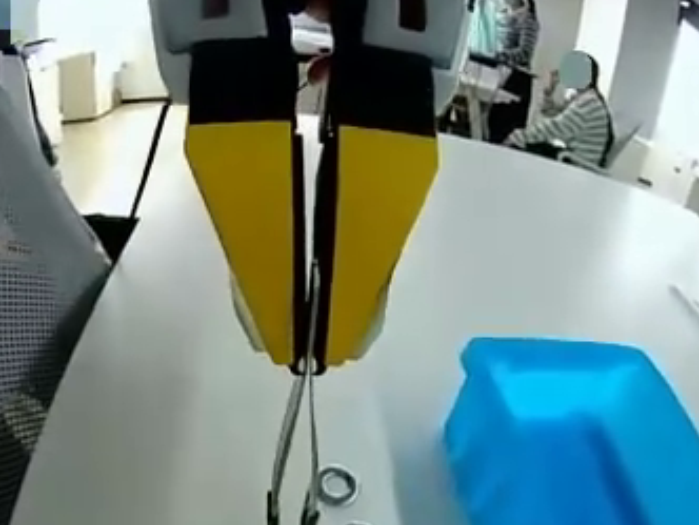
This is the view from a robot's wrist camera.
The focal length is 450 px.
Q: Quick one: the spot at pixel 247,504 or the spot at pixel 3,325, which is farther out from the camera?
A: the spot at pixel 3,325
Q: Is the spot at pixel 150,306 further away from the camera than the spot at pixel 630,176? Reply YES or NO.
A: NO
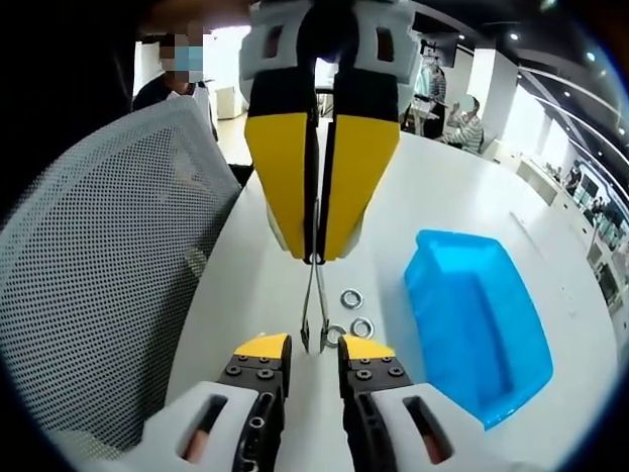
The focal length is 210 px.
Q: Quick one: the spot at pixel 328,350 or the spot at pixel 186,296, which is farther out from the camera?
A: the spot at pixel 186,296
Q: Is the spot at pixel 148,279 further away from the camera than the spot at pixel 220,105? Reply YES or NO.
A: NO
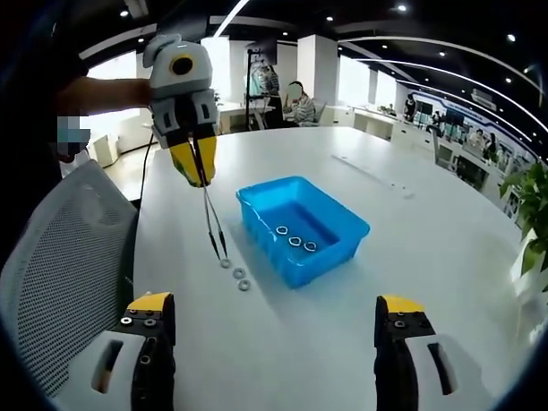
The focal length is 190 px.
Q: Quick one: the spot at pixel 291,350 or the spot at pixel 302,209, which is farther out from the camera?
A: the spot at pixel 302,209
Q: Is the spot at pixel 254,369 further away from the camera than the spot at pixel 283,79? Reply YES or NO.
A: NO
